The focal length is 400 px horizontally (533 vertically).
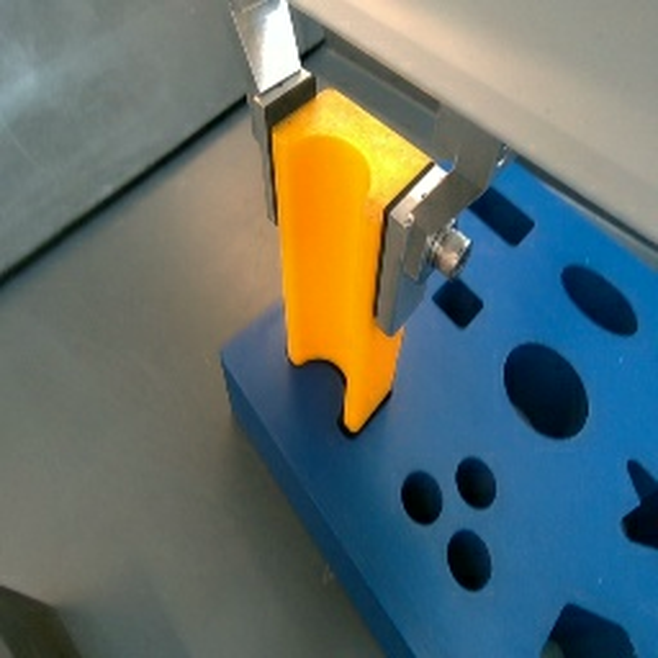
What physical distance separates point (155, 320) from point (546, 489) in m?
0.243

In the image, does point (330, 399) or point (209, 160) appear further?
point (209, 160)

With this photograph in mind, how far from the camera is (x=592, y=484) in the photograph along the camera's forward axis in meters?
0.185

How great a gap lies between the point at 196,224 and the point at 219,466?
151 mm

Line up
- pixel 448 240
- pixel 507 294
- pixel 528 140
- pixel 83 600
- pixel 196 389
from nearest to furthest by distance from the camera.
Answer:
1. pixel 528 140
2. pixel 448 240
3. pixel 83 600
4. pixel 507 294
5. pixel 196 389

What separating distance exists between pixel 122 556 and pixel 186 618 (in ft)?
0.142

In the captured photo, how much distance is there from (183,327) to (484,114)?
23.6 centimetres

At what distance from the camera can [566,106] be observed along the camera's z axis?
0.208 feet

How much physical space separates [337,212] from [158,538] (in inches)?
6.43

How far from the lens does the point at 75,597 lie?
0.200m

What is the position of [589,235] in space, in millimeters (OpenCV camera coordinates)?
(174, -46, 258)

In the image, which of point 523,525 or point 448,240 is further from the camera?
point 523,525

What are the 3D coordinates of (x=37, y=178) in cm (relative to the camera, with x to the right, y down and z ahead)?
(-20.5, -8.1, 28.6)

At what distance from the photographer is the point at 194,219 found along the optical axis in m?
0.316

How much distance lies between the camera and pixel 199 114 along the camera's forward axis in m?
0.355

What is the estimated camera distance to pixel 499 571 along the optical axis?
16.6cm

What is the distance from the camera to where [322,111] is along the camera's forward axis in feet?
0.452

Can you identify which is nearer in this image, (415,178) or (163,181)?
(415,178)

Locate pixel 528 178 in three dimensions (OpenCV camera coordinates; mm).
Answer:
(146, -80, 281)

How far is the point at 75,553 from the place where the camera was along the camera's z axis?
0.208m

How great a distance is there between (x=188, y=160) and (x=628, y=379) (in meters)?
0.335

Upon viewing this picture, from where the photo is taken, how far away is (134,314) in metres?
0.275

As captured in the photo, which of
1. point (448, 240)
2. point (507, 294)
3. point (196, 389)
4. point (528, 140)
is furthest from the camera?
point (196, 389)
